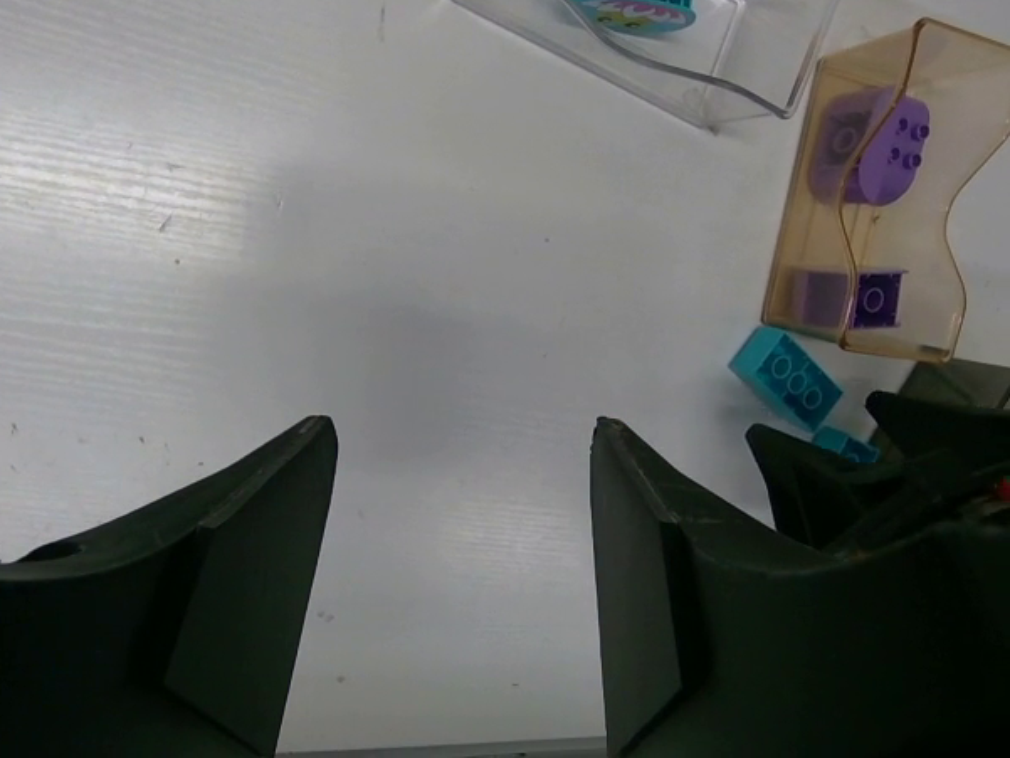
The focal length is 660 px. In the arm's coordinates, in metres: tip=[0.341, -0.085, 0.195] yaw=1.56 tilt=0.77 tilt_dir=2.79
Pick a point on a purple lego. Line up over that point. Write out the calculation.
Purple lego: pixel (884, 173)
Going straight down, the gripper lands at: (345, 334)
Gap right in the picture ≈ 0.288 m
Gap up in the picture ≈ 0.085 m
Picture right, in the arm's axes = (cos(yaw), sin(yaw)) = (cos(1.56), sin(1.56)) = (0.011, 1.000)
Picture up, in the arm's axes = (-sin(yaw), cos(yaw)) = (-1.000, 0.011)
Move = gap right × picture right + gap up × picture up = 0.288 × (0.011, 1.000) + 0.085 × (-1.000, 0.011) = (-0.082, 0.289) m
New position = tip + move = (0.341, -0.085) + (-0.082, 0.289) = (0.259, 0.204) m
Distance to move = √((-0.082)² + 0.289²) = 0.300 m
Lined up to begin with (within 0.02 m)? 0.300 ≥ 0.02, so no
